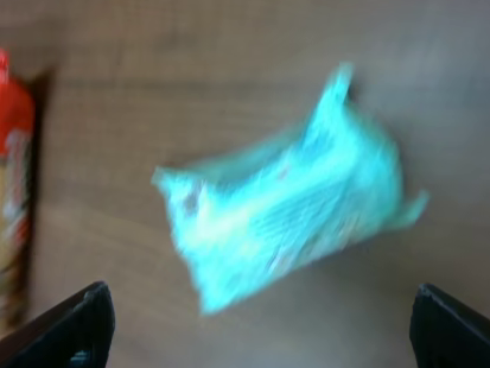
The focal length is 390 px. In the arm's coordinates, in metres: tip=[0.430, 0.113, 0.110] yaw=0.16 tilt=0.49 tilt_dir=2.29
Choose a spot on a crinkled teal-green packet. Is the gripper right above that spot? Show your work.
Crinkled teal-green packet: pixel (272, 204)
Spot straight below the gripper: (315, 231)
Error right in the image ≈ -0.021 m
Error up in the image ≈ 0.014 m
Image right, in the arm's axes = (cos(yaw), sin(yaw)) = (cos(0.16), sin(0.16)) = (0.987, 0.159)
Image up, in the arm's axes = (-sin(yaw), cos(yaw)) = (-0.159, 0.987)
Move = error right · image right + error up · image up = -0.021 · (0.987, 0.159) + 0.014 · (-0.159, 0.987) = (-0.023, 0.010) m
New position = tip + move = (0.430, 0.113) + (-0.023, 0.010) = (0.407, 0.123) m
Distance to move = √((-0.023)² + 0.010²) = 0.025 m
Lined up (within 0.02 m)? 0.025 ≥ 0.02, so no
